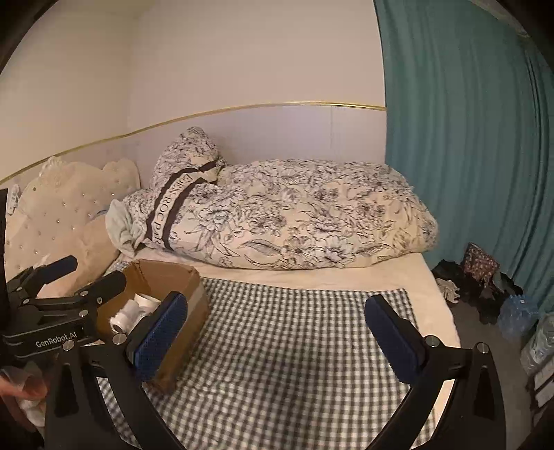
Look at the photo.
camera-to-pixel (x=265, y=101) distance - 113.7 cm
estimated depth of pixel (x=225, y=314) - 52.8 cm
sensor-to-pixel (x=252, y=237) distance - 66.4 cm
